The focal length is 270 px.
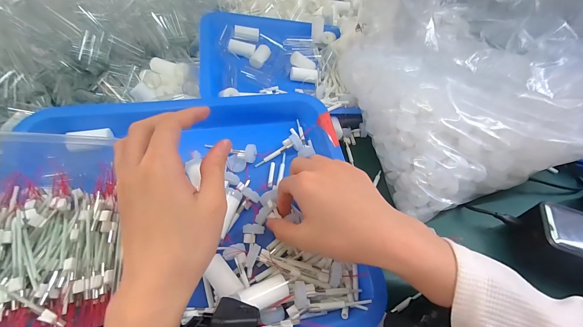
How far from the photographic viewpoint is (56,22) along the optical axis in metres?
0.42

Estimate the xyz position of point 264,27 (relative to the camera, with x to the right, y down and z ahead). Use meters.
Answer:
(-0.047, -0.234, 0.456)

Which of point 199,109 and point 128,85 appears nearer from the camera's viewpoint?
point 199,109

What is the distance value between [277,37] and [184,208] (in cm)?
39.1

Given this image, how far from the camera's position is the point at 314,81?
411mm

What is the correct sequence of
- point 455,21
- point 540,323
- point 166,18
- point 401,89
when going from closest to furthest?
point 540,323, point 401,89, point 455,21, point 166,18

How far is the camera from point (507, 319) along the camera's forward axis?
159 millimetres

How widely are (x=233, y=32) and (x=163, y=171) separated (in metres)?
0.34

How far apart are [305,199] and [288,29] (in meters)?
0.37

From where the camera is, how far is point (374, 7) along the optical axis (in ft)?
1.29

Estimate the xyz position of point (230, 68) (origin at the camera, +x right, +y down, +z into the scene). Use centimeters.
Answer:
(-8.7, -13.5, 37.7)

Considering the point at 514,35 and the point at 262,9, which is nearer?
the point at 514,35

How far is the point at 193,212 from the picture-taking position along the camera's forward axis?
0.535 feet

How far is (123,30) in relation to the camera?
17.00 inches

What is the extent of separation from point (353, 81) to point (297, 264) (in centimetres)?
25.8

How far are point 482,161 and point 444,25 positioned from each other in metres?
0.24

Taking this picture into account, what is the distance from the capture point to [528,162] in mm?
281

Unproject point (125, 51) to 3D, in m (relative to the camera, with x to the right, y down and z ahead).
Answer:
(-0.265, -0.178, 0.422)

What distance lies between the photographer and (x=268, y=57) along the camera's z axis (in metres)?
0.42

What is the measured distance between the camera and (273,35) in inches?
18.08

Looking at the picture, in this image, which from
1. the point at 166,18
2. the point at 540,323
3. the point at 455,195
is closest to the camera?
the point at 540,323

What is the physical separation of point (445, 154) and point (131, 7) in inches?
20.59
